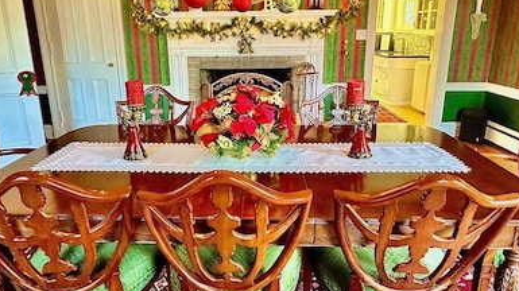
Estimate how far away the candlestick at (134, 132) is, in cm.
158.2
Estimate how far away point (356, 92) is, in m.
1.62
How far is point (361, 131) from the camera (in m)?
1.56
